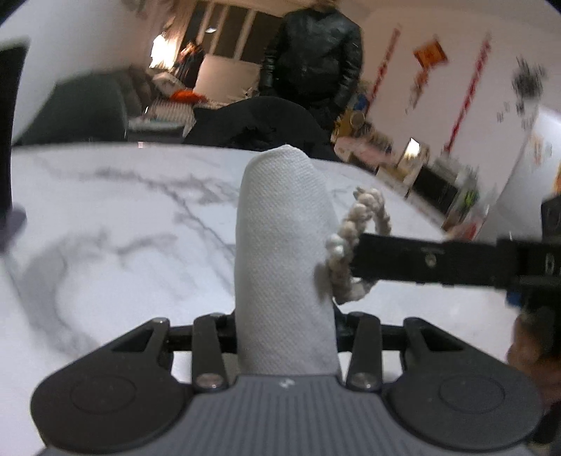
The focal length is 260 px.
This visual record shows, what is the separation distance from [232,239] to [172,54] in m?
4.546

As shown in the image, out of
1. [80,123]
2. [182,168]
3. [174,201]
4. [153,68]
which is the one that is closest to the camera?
[174,201]

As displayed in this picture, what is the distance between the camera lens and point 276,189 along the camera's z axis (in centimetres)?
10.3

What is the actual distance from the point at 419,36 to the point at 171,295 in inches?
138.17

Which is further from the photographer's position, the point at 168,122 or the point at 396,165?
the point at 396,165

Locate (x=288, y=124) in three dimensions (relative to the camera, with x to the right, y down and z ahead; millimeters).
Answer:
(3, -451, 941)

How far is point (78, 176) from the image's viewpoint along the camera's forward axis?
0.280 m

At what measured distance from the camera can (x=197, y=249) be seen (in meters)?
0.250

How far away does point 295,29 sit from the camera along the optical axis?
98.5 centimetres

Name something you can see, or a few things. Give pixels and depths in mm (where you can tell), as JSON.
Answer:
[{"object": "white fabric shopping bag", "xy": [284, 245], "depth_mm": 97}, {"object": "marble table", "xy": [122, 228], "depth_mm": 237}, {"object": "braided rope handle", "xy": [350, 245]}, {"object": "black jacket", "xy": [312, 52], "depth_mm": 1038}]

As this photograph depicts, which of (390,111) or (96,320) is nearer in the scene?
(96,320)

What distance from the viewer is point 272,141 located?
0.933 m

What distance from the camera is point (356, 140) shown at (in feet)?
9.948

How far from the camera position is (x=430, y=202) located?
79.27 inches

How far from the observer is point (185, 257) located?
0.773ft

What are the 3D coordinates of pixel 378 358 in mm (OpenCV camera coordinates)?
(28, 36, 71)

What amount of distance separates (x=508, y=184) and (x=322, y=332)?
1827 millimetres

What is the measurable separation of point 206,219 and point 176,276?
9.9 centimetres
